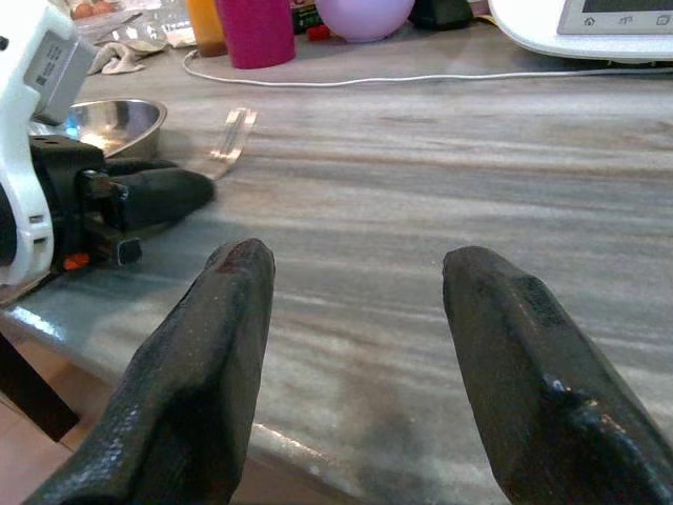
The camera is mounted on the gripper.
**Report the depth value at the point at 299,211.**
0.230 metres

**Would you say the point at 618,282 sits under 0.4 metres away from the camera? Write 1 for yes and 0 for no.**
1

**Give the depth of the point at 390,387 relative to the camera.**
0.137 metres

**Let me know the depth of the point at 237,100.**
0.412 metres

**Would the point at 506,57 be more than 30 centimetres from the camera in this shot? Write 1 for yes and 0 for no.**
1

